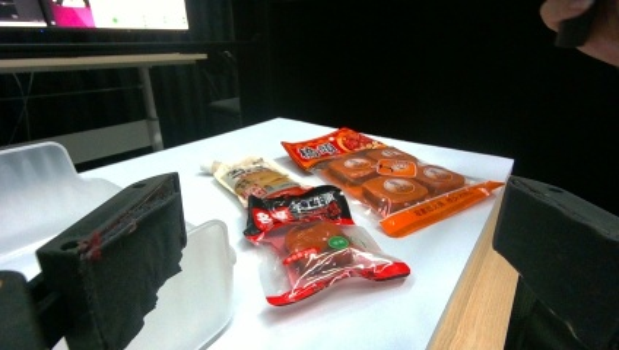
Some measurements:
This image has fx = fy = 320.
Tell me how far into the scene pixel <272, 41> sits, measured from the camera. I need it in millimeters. I'd say 1527 millimeters.
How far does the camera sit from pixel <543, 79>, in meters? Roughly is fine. 0.90 meters or so.
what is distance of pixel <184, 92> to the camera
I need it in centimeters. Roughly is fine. About 238 centimeters.
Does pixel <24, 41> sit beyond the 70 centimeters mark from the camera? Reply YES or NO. YES.
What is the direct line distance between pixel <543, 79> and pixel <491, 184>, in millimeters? It comes to 734 millimeters.
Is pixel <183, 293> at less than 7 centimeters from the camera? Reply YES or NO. NO.
